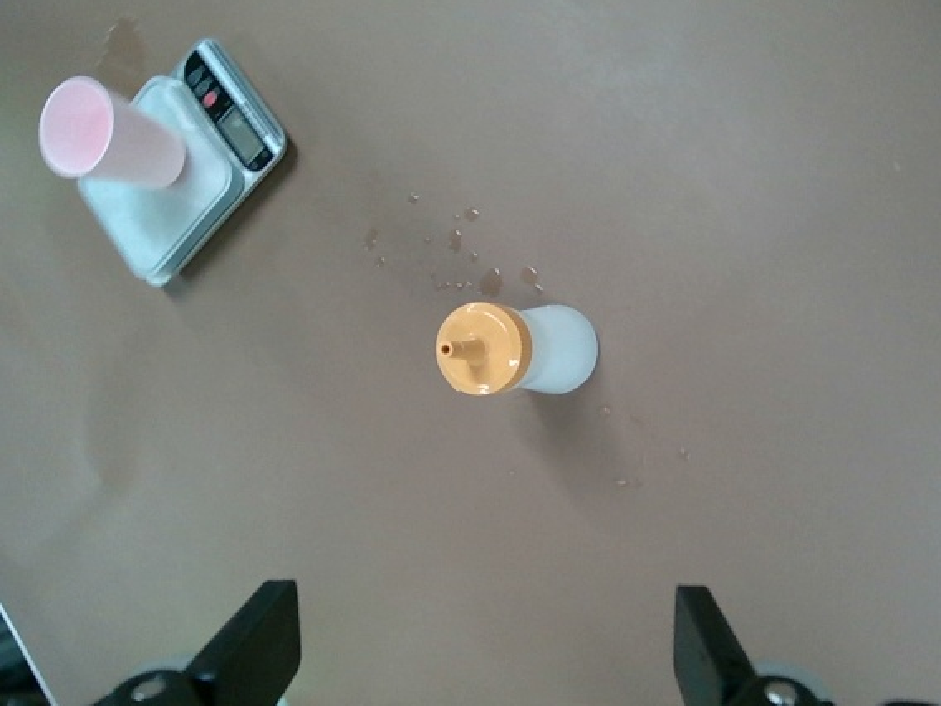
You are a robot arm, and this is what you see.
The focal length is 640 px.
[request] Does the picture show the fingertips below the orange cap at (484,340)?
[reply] Yep
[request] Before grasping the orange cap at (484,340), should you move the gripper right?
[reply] Nope
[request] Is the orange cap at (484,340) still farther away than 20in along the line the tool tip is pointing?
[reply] Nope
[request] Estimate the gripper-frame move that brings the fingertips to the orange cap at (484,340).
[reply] Left: 0.6in / up: 2.0in / forward: 8.1in
